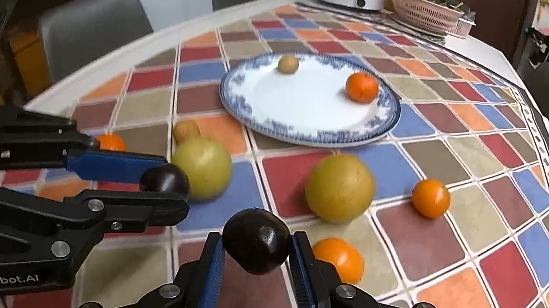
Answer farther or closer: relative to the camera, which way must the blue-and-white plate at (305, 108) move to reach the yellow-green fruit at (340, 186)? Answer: closer
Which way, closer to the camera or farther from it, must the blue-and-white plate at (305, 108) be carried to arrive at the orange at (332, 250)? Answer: closer
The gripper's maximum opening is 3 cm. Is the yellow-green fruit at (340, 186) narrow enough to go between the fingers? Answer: no
